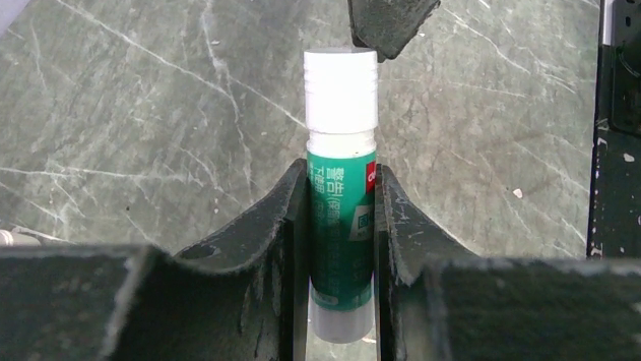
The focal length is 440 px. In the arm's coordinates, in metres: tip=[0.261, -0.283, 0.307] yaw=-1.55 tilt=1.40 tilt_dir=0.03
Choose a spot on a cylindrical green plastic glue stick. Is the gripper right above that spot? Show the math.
Cylindrical green plastic glue stick: at (340, 70)
Going straight down, the gripper lands at: (347, 171)
Error right in the picture ≈ 0.000 m
Error up in the picture ≈ 0.005 m
Picture right, in the arm's axes = (cos(yaw), sin(yaw)) = (cos(-1.55), sin(-1.55)) = (0.021, -1.000)
Picture up, in the arm's axes = (-sin(yaw), cos(yaw)) = (1.000, 0.021)
Move = error right · picture right + error up · picture up = 0.000 · (0.021, -1.000) + 0.005 · (1.000, 0.021) = (0.005, 0.000) m
New position = tip + move = (0.261, -0.283) + (0.005, 0.000) = (0.266, -0.283) m
Distance to move = √(0.005² + 0.000²) = 0.005 m
Lined up (within 0.02 m)? 0.005 < 0.02, so yes
